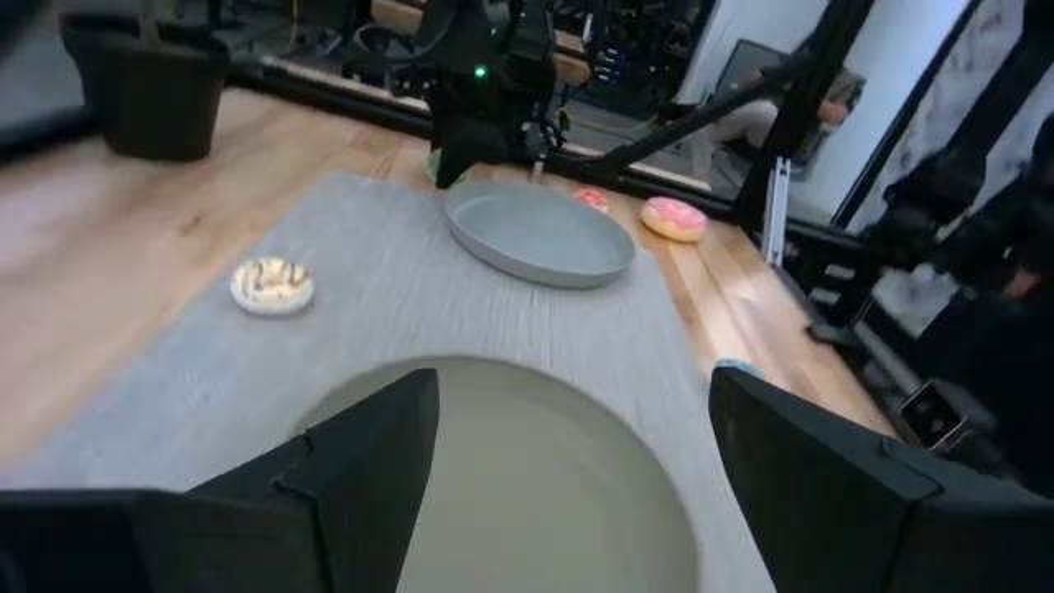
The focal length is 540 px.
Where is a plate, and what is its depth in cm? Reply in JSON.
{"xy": [524, 228], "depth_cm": 55.7}
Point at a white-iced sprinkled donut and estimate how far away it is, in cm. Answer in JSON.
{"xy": [272, 285], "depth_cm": 34.2}
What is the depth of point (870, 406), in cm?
45.6
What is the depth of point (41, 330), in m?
0.28
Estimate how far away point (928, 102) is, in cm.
242.6
